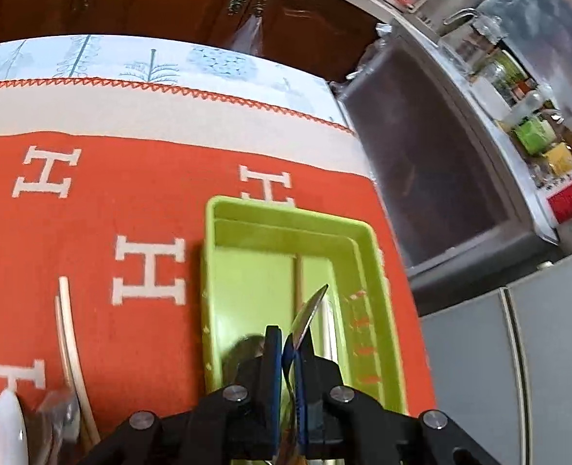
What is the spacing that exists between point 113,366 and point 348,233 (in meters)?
0.177

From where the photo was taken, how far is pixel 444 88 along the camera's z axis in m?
0.522

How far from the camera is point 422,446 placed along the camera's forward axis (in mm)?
56

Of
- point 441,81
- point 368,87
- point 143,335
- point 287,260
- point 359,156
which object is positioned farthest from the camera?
point 368,87

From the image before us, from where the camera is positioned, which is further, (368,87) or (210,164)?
(368,87)

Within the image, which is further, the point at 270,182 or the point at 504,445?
the point at 504,445

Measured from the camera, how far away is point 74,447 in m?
0.096

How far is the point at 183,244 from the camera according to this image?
0.618 ft

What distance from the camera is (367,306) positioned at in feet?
0.649

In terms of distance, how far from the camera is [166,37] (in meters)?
0.582

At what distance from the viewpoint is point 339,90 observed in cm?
82.6

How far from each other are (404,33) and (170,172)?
71.4 centimetres

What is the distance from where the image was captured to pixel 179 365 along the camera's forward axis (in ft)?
0.498

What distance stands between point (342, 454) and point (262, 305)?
0.135 metres

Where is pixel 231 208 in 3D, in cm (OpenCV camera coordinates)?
(-3.1, -1.4, 16.7)

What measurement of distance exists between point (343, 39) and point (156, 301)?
82.3 centimetres

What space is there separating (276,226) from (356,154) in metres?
0.186

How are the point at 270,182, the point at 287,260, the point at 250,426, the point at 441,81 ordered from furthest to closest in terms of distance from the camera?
1. the point at 441,81
2. the point at 270,182
3. the point at 287,260
4. the point at 250,426

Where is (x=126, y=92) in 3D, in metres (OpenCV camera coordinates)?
(-0.142, -0.130, 0.221)

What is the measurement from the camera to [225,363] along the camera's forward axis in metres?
0.164

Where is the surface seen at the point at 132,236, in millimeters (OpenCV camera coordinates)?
(-98, 1, 173)

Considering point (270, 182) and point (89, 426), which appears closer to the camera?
point (89, 426)

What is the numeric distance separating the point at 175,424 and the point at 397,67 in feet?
2.685
